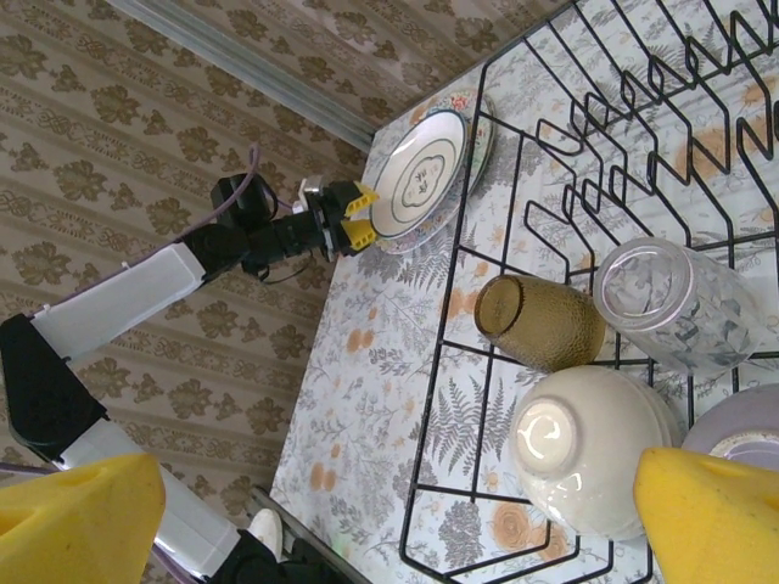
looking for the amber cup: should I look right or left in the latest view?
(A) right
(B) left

A

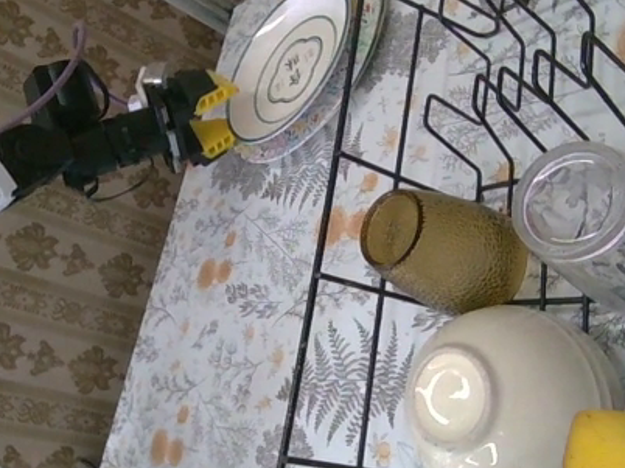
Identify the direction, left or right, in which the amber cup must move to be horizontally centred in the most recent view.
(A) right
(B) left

B

